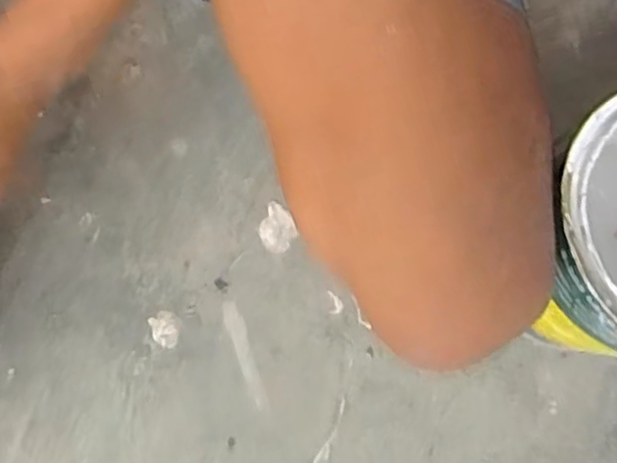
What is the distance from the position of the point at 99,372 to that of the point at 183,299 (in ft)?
0.287

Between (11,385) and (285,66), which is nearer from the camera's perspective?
(285,66)

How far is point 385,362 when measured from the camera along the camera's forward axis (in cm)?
55.5

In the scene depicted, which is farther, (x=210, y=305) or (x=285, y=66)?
(x=210, y=305)

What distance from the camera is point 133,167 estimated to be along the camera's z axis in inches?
22.19

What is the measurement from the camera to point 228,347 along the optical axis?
55.4 cm

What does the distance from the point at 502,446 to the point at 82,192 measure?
1.339 feet

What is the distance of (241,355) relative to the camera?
55.4 centimetres

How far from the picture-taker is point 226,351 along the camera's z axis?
55.5 centimetres

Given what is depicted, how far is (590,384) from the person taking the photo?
1.822 feet

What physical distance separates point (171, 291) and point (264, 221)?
0.098 meters

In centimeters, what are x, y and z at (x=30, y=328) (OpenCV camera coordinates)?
(-23.3, 7.6, 55.6)

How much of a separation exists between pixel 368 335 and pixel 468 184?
265 mm

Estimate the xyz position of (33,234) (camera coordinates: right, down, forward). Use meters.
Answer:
(-0.242, -0.001, 0.567)

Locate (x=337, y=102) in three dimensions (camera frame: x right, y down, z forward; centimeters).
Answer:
(1.5, -6.8, 32.4)

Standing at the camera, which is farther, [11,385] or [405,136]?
[11,385]

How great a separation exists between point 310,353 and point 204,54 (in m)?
0.283

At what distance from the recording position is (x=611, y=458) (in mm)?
557

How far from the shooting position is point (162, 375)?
55.2 cm

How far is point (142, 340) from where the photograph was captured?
554 mm

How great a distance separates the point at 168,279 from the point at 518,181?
0.332 m
